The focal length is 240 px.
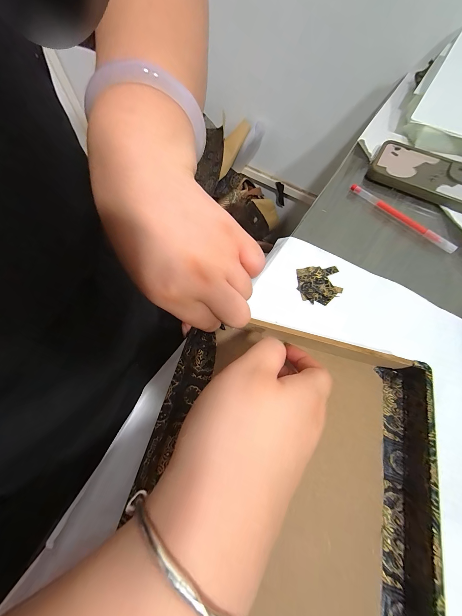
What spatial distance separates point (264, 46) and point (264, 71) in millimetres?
52

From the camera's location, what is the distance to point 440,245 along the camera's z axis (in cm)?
29.2

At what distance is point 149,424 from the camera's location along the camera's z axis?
22.4 centimetres

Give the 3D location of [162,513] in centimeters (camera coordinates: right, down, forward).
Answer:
(-2.6, 7.8, 9.2)

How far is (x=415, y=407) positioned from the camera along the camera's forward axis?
0.21 metres

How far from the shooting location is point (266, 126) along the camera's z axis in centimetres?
65.7

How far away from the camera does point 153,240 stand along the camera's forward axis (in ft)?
0.50

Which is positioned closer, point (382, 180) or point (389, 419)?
point (389, 419)

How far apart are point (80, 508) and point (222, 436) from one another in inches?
6.25

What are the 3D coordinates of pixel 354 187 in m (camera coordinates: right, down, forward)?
(0.164, -0.161, 0.326)

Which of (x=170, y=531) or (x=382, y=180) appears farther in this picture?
(x=382, y=180)

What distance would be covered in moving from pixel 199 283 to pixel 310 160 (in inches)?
27.40

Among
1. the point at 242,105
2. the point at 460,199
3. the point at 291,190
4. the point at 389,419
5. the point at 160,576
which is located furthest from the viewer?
the point at 291,190

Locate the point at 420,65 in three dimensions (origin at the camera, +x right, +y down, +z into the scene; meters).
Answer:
(0.325, -0.416, 0.420)

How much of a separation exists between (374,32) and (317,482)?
585 mm

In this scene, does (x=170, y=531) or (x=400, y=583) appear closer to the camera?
(x=170, y=531)

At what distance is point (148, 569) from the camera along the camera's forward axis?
0.08 meters

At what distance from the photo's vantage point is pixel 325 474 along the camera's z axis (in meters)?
0.20

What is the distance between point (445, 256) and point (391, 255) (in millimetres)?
57

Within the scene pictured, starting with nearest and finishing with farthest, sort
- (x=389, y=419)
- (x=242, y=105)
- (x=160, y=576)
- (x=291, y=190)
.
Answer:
(x=160, y=576), (x=389, y=419), (x=242, y=105), (x=291, y=190)

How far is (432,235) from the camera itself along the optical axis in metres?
0.29

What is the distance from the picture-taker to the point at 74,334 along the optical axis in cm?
34.8

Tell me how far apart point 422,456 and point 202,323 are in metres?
0.20
